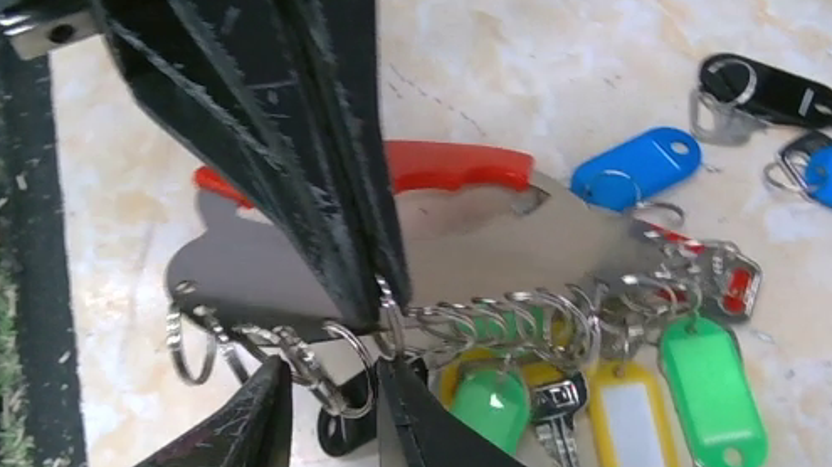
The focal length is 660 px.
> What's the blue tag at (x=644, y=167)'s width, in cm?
2 cm
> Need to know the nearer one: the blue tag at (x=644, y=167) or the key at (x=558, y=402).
The key
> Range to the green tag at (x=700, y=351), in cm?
20 cm
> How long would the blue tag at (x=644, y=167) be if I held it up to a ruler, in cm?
4 cm
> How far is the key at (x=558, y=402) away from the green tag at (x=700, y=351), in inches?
2 in
